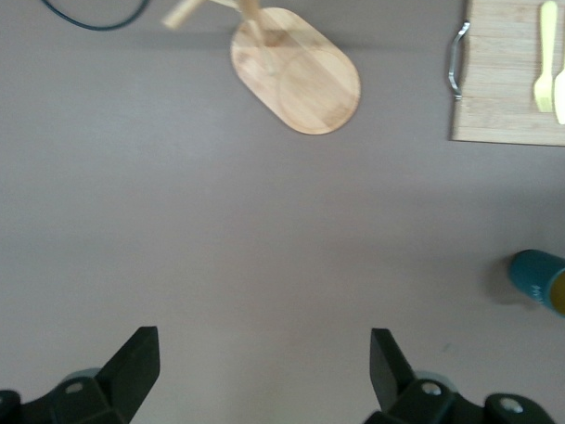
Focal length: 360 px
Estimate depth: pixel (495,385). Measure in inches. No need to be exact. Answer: 25 in
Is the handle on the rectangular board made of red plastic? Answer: No, the handle on the rectangular board is silver and looks like metal.
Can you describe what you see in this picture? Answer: Two black gripper fingers reach in over a plain grey surface that holds a rounded wooden piece, a wooden board with pale yellow utensils, a blue cup and part of a dark cable.
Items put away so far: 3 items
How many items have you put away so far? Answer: I have put away 3 items so far.
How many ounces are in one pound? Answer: 16 ounces
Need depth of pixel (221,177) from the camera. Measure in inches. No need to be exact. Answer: 23 in
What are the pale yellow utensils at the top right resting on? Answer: They are resting on a wooden board with a metal handle.
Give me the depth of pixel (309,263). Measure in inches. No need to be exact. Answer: 24 in
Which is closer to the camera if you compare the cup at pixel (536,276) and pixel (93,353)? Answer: the cup at pixel (536,276)
